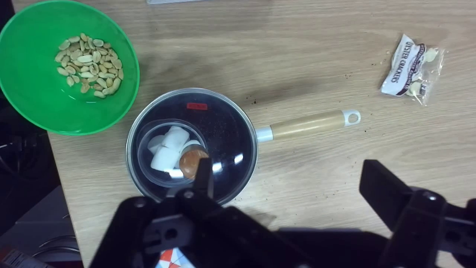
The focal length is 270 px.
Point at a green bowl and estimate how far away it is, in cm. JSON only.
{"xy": [34, 85], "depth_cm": 34.3}
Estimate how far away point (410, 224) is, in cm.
9.0
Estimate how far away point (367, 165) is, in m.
0.154
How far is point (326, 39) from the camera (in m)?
0.437
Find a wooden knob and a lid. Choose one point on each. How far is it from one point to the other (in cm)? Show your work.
Wooden knob: pixel (191, 163), depth ≈ 28.9 cm
Lid: pixel (214, 135), depth ≈ 35.2 cm
Gap across the image ≈ 3.4 cm
Depth gap = 35.2 - 28.9 = 6.3 cm
Straight-line distance = √(gap across the image² + depth gap²) = √(3.4² + 6.3²) = 7.2 cm
